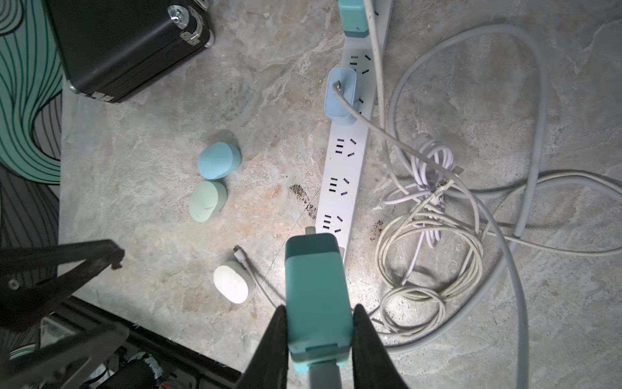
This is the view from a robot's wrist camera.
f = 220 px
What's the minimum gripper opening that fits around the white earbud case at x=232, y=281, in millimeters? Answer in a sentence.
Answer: The real-world width of the white earbud case at x=232, y=281 is close to 58 millimeters.
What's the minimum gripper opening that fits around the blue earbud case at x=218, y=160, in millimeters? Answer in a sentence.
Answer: The real-world width of the blue earbud case at x=218, y=160 is close to 63 millimeters.
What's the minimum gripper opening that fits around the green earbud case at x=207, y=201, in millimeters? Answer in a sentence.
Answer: The real-world width of the green earbud case at x=207, y=201 is close to 45 millimeters.
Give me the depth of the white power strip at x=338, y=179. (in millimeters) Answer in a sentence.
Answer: From where the picture was taken, the white power strip at x=338, y=179 is about 253 millimeters away.
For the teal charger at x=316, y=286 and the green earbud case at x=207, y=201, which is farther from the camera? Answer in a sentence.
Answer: When the teal charger at x=316, y=286 and the green earbud case at x=207, y=201 are compared by camera distance, the farther is the green earbud case.
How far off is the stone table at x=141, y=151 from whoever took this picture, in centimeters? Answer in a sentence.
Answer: Relative to the camera, the stone table at x=141, y=151 sits at a depth of 35.9 centimeters.
